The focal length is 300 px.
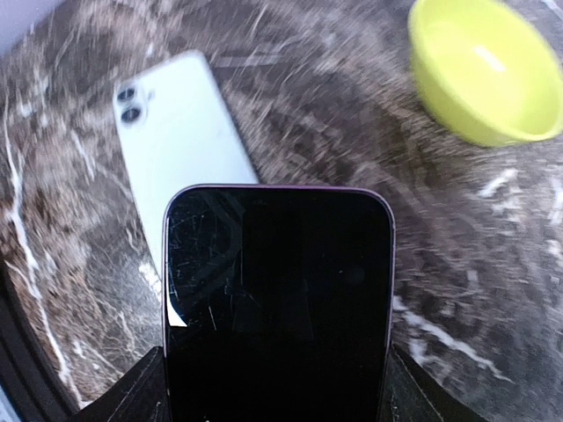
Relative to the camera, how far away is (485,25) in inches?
5.78

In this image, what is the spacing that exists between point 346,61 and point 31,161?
0.815 feet

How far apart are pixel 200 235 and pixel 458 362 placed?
167 mm

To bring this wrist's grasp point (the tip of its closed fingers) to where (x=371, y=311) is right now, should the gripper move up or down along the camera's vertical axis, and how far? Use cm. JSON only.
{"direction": "up", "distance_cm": 2.2}

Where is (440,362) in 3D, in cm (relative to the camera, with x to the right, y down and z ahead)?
(9.8, 8.9, 14.4)

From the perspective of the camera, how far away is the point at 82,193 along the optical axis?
0.17 metres

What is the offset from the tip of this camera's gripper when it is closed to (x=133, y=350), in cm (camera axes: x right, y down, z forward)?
(-8.4, 3.1, 6.1)

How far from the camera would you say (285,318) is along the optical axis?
85 millimetres

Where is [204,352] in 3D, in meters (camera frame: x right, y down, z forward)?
(-0.021, 0.043, 0.084)

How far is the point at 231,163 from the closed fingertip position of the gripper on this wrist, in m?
0.11

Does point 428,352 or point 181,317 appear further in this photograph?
point 428,352

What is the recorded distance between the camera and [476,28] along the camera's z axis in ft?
0.50

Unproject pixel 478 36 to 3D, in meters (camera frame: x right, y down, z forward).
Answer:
(0.146, -0.125, 0.155)

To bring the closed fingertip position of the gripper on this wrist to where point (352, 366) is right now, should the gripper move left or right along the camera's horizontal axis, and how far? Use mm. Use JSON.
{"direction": "right", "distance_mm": 24}

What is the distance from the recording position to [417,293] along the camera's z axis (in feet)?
0.50

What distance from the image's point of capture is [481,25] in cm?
14.8

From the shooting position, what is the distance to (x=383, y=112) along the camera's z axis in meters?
0.17

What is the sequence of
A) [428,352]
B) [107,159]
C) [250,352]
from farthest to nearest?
[107,159] → [428,352] → [250,352]

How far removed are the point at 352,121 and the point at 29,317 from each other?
26.1 centimetres

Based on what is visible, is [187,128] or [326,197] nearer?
[326,197]

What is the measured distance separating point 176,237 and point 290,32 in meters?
0.17

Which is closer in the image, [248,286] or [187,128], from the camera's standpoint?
[248,286]

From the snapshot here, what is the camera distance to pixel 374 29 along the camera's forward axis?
0.19m

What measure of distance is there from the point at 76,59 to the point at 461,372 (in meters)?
0.37

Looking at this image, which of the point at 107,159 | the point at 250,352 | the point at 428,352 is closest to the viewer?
the point at 250,352

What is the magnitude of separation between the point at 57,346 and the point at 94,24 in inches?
10.68

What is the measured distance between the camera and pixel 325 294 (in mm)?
86
